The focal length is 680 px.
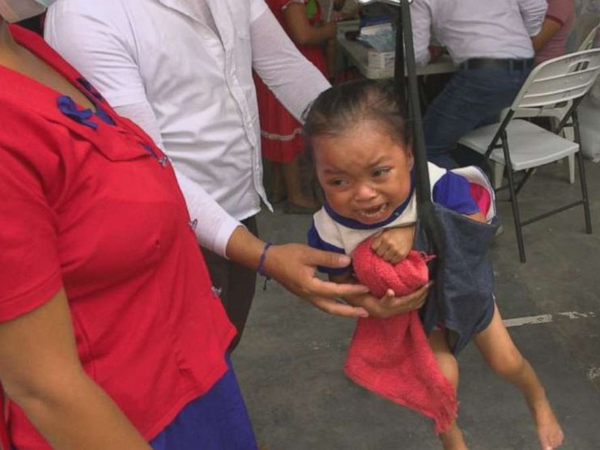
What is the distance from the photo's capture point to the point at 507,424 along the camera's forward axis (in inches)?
93.0

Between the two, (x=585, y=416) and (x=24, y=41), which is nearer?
(x=24, y=41)

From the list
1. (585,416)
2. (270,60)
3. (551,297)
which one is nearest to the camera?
(270,60)

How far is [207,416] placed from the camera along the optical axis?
1.15m

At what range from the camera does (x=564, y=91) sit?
329 cm

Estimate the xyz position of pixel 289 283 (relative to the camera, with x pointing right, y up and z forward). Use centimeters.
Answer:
(-2, -11, 130)

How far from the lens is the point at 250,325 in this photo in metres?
3.04

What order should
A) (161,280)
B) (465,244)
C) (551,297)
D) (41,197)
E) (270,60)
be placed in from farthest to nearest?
(551,297) → (270,60) → (465,244) → (161,280) → (41,197)

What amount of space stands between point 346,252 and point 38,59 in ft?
2.16

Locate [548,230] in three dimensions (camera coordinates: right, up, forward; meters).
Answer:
(1.33, -0.03, 3.59)

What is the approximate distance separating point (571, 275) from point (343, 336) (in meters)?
1.16

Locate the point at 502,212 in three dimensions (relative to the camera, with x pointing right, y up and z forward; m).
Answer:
(1.15, 0.07, 3.84)

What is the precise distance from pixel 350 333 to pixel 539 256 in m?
1.12

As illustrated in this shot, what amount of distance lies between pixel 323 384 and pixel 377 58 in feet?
5.42

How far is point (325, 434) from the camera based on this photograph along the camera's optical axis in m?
2.43

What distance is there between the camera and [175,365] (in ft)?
3.48

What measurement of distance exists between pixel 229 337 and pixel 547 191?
10.7ft

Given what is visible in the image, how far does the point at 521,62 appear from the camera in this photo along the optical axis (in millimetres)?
3193

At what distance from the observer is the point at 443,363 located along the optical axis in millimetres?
1513

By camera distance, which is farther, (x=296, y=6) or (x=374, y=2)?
(x=296, y=6)

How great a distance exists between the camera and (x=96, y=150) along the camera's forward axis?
869 mm

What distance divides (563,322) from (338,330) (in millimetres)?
963

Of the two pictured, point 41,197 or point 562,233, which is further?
point 562,233
